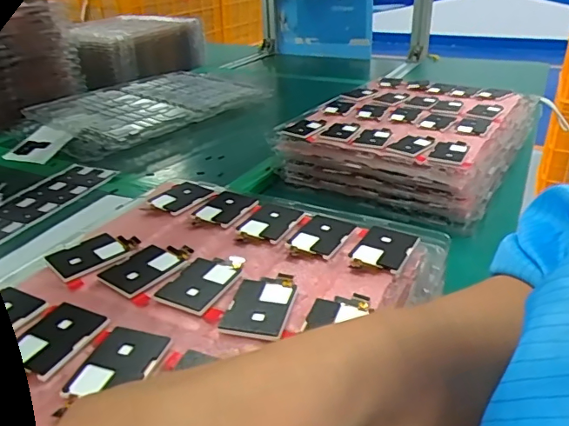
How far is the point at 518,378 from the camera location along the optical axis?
0.500 ft

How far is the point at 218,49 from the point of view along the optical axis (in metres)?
1.234

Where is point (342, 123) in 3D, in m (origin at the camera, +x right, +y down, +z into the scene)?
(0.072, -0.112, 0.606)

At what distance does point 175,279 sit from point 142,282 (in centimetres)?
2.1

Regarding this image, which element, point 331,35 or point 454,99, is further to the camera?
point 331,35

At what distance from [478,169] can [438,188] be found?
4.6 centimetres

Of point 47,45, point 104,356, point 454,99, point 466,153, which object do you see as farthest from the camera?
point 47,45

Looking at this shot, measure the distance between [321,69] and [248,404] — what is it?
1299 millimetres

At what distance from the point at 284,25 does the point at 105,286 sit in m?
1.197

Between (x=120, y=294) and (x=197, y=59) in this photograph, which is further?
(x=197, y=59)

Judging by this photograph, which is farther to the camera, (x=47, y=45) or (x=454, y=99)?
(x=47, y=45)

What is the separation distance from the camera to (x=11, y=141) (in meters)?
0.720

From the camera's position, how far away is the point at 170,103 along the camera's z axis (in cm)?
77.4

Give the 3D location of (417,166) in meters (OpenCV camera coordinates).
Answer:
(0.140, -0.049, 0.515)

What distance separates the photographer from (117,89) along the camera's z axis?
0.829 m

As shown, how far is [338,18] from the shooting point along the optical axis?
128.0cm

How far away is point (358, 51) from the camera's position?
52.06 inches

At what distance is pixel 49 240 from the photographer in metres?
0.492

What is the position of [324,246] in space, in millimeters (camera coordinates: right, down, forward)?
(29, 24, 344)

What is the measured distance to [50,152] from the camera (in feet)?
2.184

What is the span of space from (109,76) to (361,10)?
681 millimetres

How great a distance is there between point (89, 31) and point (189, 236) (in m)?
0.748

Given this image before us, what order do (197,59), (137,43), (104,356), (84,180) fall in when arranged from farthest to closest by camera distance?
1. (197,59)
2. (137,43)
3. (84,180)
4. (104,356)
